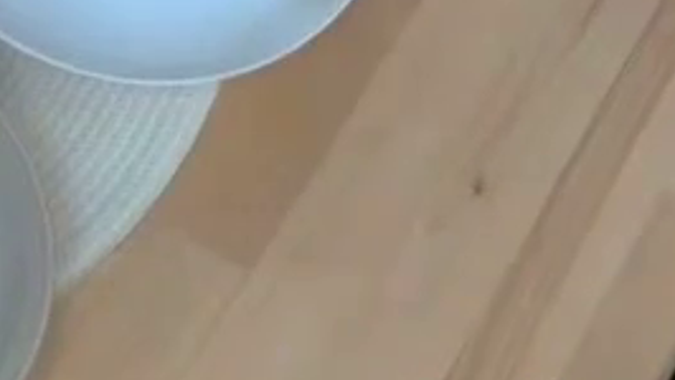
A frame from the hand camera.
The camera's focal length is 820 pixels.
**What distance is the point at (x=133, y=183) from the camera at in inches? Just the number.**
13.1

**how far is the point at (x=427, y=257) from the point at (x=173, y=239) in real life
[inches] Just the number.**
4.2

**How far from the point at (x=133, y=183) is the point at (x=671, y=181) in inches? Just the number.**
9.6

